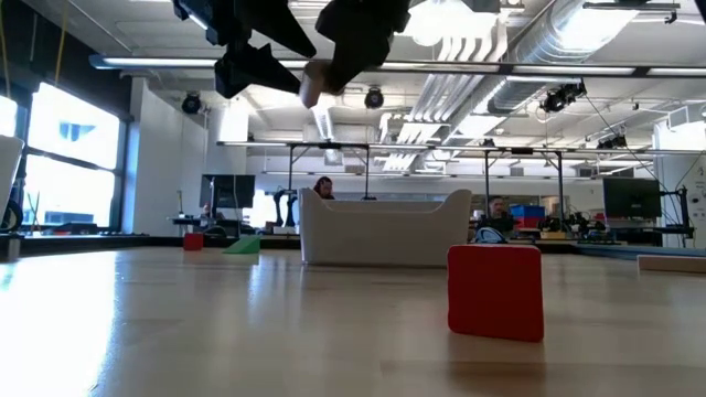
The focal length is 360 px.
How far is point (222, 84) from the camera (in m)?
0.405
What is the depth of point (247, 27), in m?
0.365
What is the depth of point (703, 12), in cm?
36.2
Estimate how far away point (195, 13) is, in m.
0.349
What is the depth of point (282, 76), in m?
0.380
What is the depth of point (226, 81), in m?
0.396
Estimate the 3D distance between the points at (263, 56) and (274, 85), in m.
0.038
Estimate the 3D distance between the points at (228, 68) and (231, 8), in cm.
7.3
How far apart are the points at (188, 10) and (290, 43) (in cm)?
11.6
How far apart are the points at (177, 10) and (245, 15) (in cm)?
10.0
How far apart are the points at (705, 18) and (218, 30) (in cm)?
48.9
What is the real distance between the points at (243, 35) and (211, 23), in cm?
3.3
